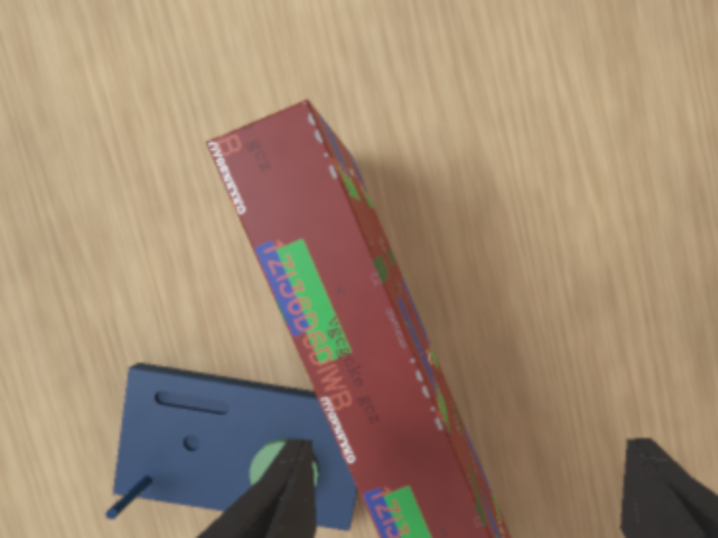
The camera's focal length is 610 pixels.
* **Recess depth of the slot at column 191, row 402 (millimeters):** 4 millimeters
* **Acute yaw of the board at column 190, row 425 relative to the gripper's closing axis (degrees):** 10 deg
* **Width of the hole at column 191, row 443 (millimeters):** 8 millimeters
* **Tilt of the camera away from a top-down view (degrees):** 6 deg
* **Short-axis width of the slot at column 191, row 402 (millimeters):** 7 millimeters
